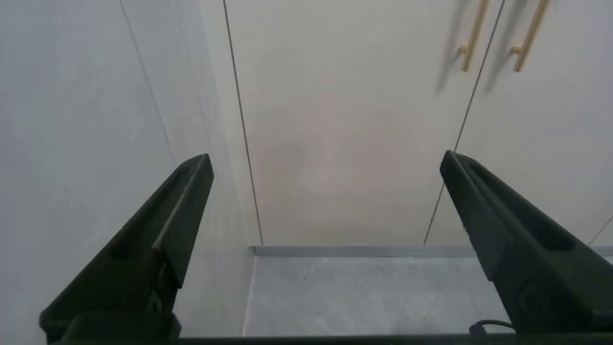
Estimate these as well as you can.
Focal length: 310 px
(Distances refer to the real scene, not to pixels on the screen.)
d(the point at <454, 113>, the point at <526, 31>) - 15 cm
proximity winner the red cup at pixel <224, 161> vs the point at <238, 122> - Can't see any red cup
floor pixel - <364, 292>
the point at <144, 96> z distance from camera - 29 cm
